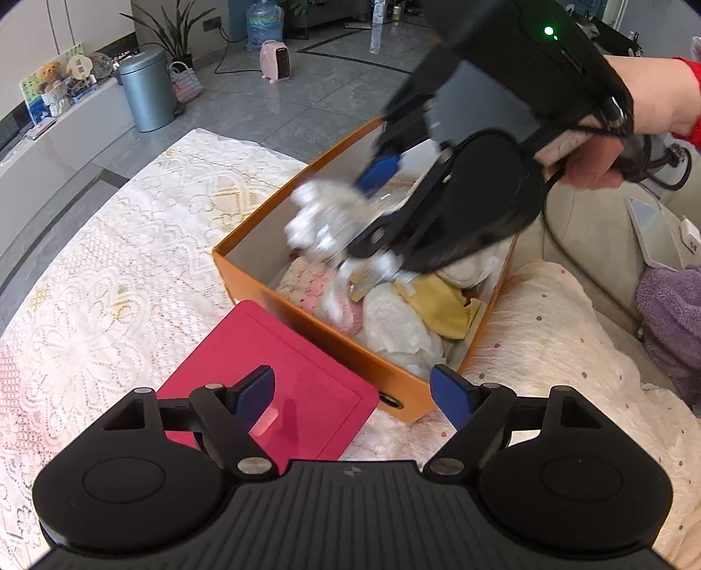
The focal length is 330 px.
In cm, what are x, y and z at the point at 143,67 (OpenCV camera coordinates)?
(-93.4, -100.1, 96.9)

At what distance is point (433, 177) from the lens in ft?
0.42

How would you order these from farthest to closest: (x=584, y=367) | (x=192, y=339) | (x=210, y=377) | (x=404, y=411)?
1. (x=192, y=339)
2. (x=404, y=411)
3. (x=584, y=367)
4. (x=210, y=377)

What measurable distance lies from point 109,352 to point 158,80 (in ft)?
4.80

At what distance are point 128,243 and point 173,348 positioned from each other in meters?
0.18

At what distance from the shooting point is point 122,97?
108.6 centimetres

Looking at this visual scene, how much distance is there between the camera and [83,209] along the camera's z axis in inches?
38.25

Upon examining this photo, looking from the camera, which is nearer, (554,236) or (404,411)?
(404,411)

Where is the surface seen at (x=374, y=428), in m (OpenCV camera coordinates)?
(0.019, 0.118, 0.266)

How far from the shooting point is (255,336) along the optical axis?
0.18 metres

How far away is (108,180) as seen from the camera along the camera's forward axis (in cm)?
105.8

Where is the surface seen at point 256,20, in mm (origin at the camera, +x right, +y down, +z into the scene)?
(-670, -1885, 1610)

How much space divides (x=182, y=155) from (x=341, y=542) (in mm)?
575

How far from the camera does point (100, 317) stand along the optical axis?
30.0 centimetres

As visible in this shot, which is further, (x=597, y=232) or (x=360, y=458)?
(x=597, y=232)

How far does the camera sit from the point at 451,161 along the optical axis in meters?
0.12

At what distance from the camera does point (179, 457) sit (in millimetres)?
57

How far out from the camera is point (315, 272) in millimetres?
309

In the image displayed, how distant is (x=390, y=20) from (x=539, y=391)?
386.2cm

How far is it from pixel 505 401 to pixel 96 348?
1.267 ft

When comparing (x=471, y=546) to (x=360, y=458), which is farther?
(x=360, y=458)

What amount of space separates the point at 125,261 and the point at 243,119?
1239 millimetres

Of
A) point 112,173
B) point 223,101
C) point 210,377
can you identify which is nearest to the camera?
point 210,377
